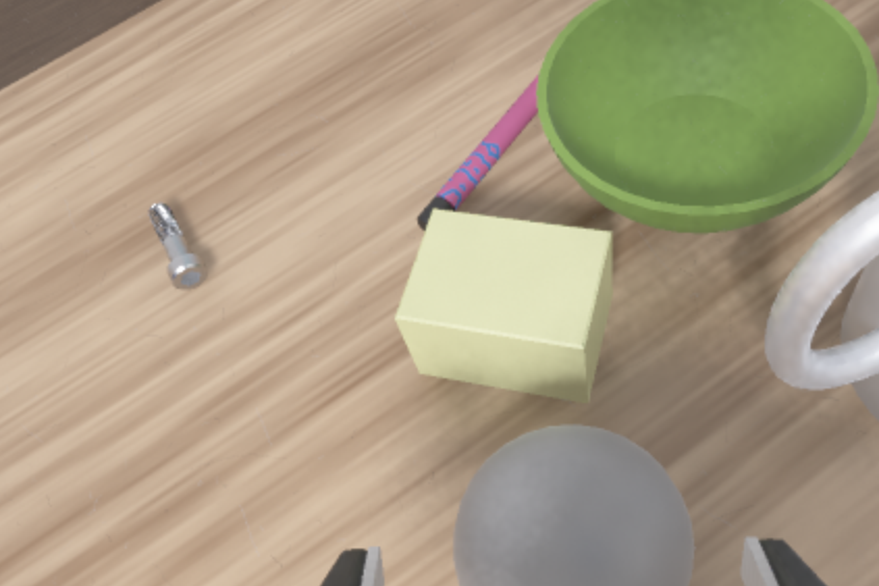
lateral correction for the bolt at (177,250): left
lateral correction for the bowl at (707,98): right
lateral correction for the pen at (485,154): left
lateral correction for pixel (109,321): left
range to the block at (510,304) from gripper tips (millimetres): 91
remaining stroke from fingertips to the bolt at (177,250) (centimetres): 15.1
